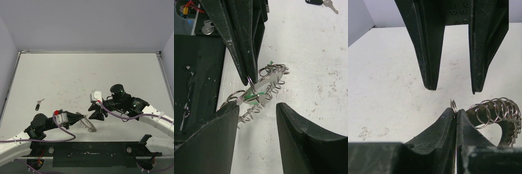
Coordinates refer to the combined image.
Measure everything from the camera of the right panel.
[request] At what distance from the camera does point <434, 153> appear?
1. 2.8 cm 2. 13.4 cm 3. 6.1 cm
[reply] 3.
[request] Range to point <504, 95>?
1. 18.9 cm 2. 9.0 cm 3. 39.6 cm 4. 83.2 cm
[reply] 3.
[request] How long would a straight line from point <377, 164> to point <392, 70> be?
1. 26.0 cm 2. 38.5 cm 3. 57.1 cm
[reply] 3.
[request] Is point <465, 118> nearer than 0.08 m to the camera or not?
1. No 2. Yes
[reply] 1.
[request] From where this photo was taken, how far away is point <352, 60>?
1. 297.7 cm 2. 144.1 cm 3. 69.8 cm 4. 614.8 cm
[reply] 3.
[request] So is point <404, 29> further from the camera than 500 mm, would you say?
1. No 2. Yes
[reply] 2.
